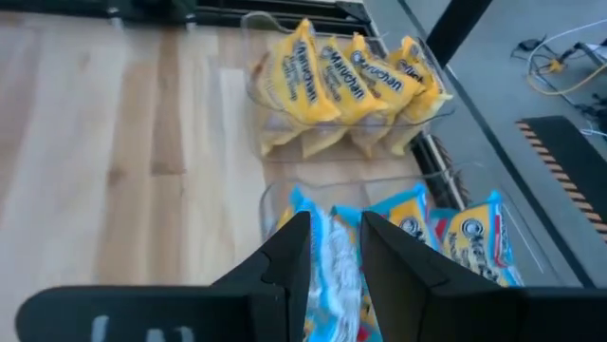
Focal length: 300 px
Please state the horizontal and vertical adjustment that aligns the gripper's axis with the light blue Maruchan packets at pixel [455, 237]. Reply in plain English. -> To line the gripper up with the light blue Maruchan packets at pixel [455, 237] in its own frame, it should move 13.6 centimeters to the right and 11.5 centimeters down.
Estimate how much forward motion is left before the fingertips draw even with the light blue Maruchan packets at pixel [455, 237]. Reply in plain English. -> The light blue Maruchan packets at pixel [455, 237] lies ahead of the gripper tips, along the gripper axis, by 17.3 centimeters.
